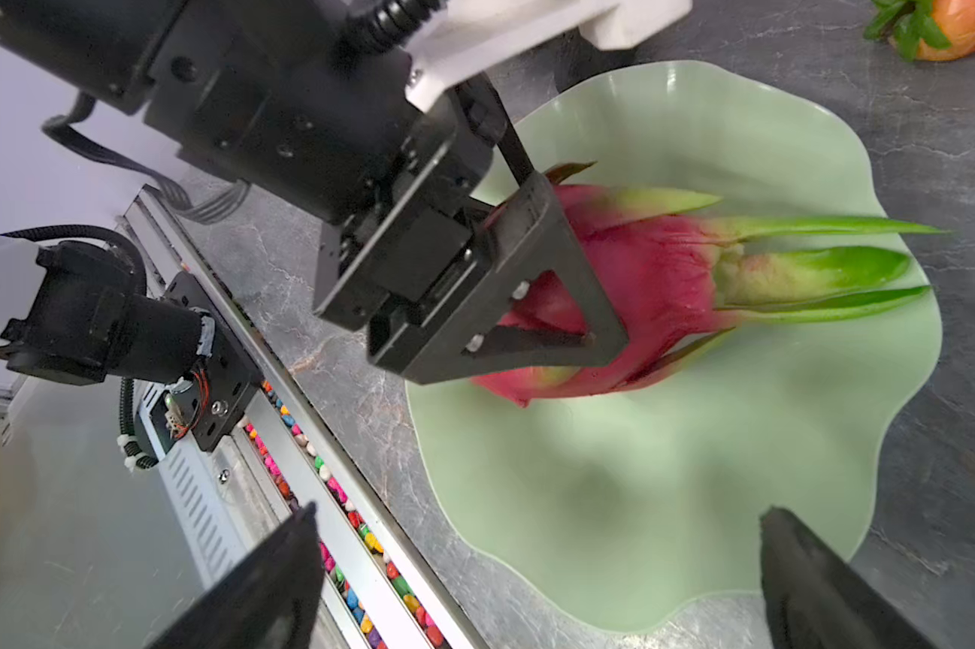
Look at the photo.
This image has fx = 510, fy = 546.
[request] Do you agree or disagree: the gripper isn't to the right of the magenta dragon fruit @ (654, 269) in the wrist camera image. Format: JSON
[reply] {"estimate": "agree"}
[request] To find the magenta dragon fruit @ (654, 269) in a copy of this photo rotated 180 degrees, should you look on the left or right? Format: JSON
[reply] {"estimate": "left"}
